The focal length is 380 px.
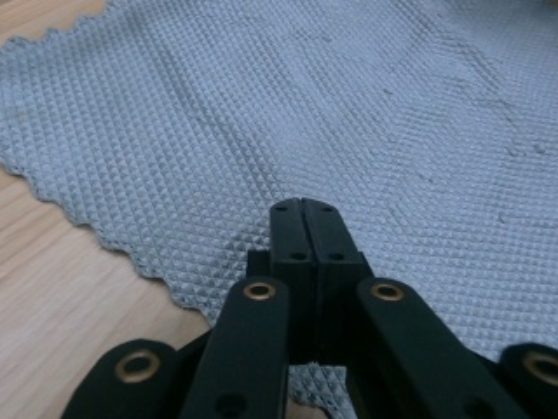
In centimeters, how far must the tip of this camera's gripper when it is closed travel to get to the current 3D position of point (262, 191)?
1.7

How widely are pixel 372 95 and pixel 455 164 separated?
4.2 cm

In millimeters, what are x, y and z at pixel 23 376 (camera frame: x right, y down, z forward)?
(-62, 40, 89)

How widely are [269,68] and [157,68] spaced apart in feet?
0.141

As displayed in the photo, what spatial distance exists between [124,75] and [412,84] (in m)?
0.115

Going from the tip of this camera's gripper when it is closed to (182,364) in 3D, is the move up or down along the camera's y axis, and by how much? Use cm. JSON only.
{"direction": "down", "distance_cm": 1.7}

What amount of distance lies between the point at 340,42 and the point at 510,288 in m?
0.117

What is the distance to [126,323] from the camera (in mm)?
98

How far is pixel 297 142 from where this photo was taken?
13.5 cm

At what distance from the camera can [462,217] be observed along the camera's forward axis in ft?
0.385

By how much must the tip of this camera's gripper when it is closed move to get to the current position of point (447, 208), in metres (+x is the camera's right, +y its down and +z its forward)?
(0.047, -0.008, 0.004)

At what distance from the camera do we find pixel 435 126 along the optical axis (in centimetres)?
15.0

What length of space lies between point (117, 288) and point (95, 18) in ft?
0.377

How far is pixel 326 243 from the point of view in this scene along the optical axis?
82 millimetres

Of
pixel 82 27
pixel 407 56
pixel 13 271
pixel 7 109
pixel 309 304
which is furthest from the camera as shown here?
pixel 407 56

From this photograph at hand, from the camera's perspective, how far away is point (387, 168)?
132 mm

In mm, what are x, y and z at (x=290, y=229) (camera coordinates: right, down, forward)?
(2, 5, 87)

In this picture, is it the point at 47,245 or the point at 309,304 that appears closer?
the point at 309,304

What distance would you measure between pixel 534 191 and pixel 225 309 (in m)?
0.133

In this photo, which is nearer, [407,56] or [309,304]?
[309,304]

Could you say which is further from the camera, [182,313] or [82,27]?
[82,27]

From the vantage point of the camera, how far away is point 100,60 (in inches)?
5.47

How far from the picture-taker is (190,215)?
11.4 centimetres

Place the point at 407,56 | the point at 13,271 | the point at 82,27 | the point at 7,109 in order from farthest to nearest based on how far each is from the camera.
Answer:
1. the point at 407,56
2. the point at 82,27
3. the point at 7,109
4. the point at 13,271

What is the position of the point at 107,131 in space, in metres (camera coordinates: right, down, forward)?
(-0.058, -0.026, 0.124)

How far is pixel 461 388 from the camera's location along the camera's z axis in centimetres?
4.9

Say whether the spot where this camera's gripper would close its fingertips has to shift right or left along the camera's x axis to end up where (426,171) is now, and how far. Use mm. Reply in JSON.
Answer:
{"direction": "right", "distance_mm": 48}
